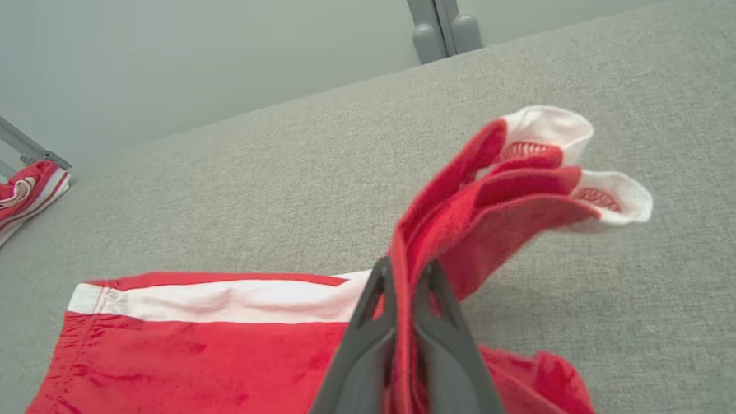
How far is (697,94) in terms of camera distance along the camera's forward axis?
23.1 cm

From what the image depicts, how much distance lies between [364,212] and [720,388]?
199 mm

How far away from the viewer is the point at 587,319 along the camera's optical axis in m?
0.176

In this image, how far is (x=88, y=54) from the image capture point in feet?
2.667

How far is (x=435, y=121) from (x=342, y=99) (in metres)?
0.119

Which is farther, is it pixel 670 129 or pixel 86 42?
pixel 86 42

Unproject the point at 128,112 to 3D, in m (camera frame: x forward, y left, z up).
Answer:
(0.916, 0.515, 0.203)

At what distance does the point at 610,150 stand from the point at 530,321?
0.377 feet

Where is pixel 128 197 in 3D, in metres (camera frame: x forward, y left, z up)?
(0.413, 0.235, 0.009)

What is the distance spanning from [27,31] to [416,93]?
83.9 centimetres

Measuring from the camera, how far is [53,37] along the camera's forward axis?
79.1 centimetres

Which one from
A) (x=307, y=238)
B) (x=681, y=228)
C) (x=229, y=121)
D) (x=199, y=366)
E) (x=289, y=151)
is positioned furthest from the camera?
(x=229, y=121)

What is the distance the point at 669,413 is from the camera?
0.144m

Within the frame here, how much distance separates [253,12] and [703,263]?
2.353 ft

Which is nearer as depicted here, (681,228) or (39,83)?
(681,228)

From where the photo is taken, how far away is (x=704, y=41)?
258 mm

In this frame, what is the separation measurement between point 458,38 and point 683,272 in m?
0.578

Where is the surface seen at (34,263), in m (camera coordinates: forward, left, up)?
(0.408, 0.328, -0.056)

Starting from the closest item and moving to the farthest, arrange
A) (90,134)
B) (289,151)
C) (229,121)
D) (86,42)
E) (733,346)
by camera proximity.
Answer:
(733,346), (289,151), (229,121), (86,42), (90,134)

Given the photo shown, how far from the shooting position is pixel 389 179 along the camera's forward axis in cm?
28.0

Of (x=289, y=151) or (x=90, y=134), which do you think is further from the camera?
(x=90, y=134)

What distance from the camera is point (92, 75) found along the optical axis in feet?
2.784

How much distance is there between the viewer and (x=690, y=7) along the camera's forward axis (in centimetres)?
28.9
